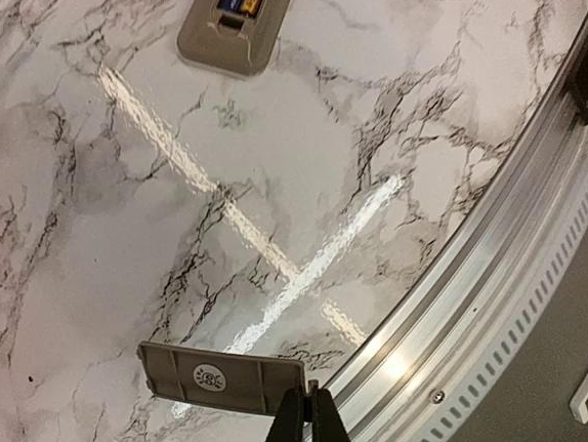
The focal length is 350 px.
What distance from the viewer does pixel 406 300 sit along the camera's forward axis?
0.202 m

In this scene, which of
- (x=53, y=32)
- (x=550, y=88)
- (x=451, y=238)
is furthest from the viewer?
(x=550, y=88)

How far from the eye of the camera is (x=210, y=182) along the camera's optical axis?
0.173m

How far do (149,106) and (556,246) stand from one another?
0.322 metres

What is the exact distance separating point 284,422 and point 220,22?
0.553 feet

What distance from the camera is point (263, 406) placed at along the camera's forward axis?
9.9 centimetres

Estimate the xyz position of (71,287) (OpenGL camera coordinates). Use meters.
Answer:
(-0.118, -0.035, -0.155)

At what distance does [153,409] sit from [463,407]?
0.724ft

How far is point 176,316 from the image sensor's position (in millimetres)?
170

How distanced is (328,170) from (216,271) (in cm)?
8.0

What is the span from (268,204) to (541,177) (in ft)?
0.730

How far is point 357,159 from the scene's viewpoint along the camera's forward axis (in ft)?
0.628

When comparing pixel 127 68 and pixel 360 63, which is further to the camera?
pixel 360 63

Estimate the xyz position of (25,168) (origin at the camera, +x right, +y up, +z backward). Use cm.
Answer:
(-14.6, 2.8, -14.7)

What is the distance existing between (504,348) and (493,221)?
10.4cm

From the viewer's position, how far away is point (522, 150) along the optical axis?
22.5 centimetres

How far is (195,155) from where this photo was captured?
0.559 feet

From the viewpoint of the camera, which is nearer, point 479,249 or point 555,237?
point 479,249

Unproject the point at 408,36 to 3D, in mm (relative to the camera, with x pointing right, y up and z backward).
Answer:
(75, 122, -198)

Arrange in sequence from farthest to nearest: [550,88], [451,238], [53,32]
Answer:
[550,88] > [451,238] > [53,32]

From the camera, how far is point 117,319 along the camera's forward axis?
0.532ft

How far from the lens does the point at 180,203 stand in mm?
169

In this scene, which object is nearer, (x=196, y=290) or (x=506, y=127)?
(x=196, y=290)
